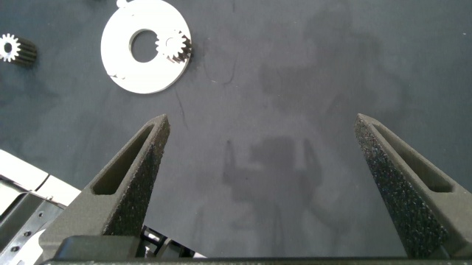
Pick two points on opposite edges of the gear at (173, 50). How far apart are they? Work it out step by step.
Real size ~ 3.9 cm
Edge pixels: (171, 31), (175, 62)
Apparent size = sqrt((175 - 171)**2 + (62 - 31)**2) = 31 px
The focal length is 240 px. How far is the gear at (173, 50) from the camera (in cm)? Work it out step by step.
Depth = focal length * real size / apparent size = 240 * 3.9 / 31 = 30.2 cm
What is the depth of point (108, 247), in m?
0.06
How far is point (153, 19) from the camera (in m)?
0.34
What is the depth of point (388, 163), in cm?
9.5
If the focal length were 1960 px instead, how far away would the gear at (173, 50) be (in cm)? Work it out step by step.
Depth = focal length * real size / apparent size = 1960 * 3.9 / 31 = 246.6 cm
